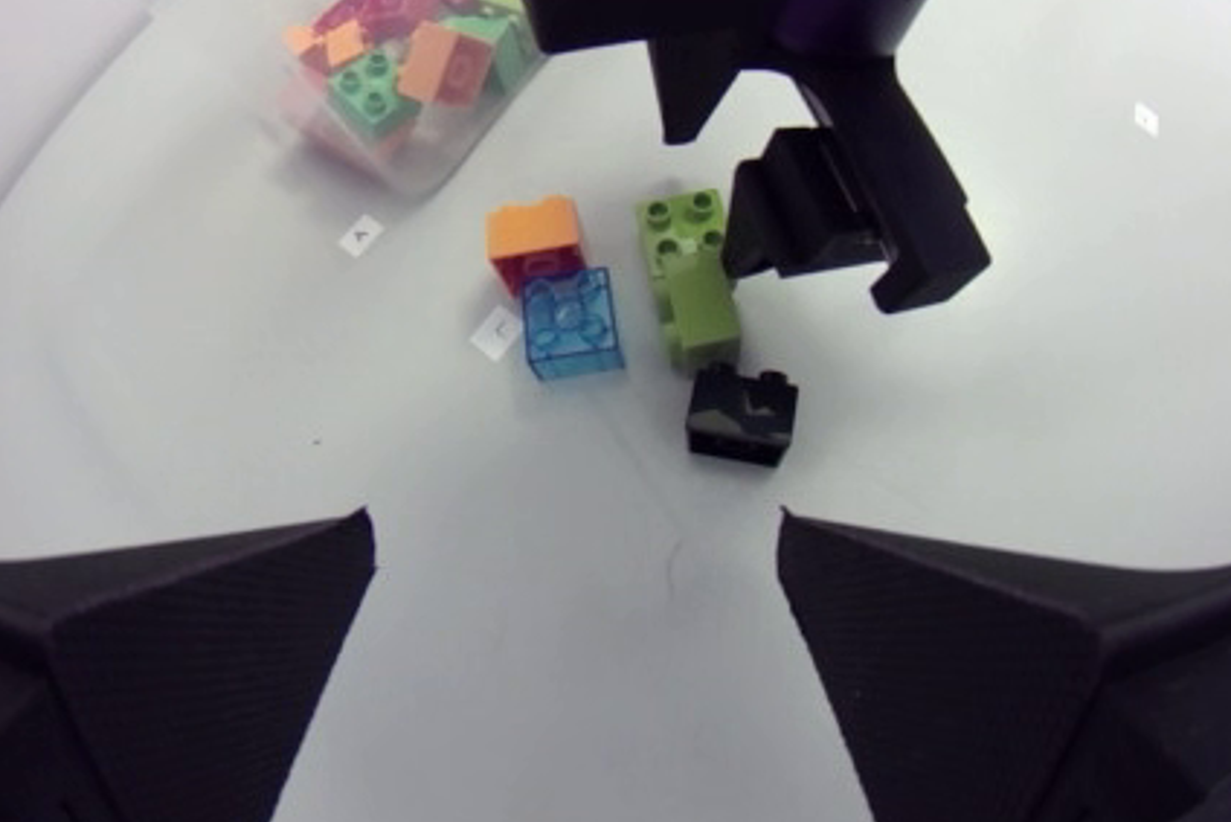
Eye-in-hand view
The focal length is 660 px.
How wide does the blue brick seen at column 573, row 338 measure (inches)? Edge to edge, the blue brick seen at column 573, row 338 spans 1.2 inches.
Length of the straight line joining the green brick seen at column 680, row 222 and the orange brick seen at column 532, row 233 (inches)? From the green brick seen at column 680, row 222 to the orange brick seen at column 532, row 233 it is 2.1 inches.
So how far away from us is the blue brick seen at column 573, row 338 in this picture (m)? Measured from the camera, the blue brick seen at column 573, row 338 is 0.219 metres away.
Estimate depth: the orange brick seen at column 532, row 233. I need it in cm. The distance between the lens and the orange brick seen at column 532, row 233 is 22.2 centimetres.
